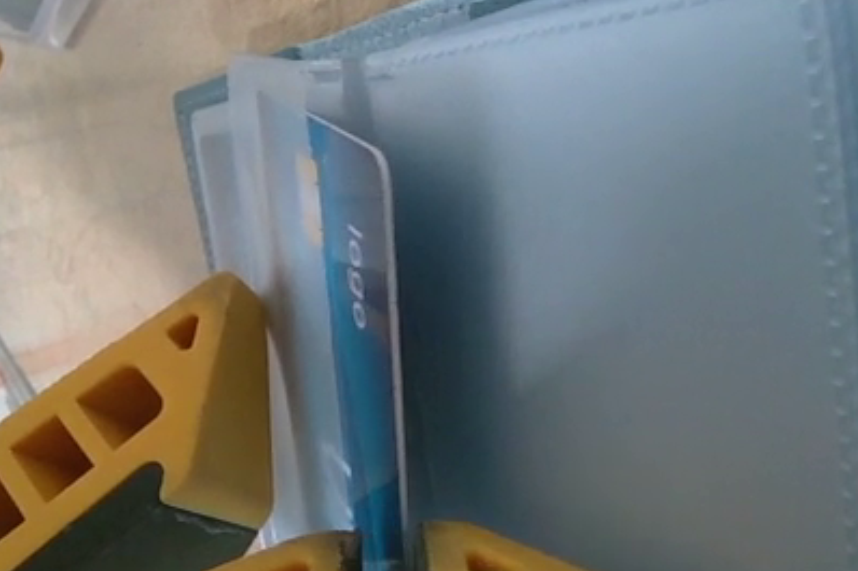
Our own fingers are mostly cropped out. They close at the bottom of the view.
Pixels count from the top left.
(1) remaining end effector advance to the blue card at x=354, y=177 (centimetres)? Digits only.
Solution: 2.1
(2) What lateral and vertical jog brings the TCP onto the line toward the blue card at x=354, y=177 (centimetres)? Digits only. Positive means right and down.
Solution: (-0.4, -3.7)
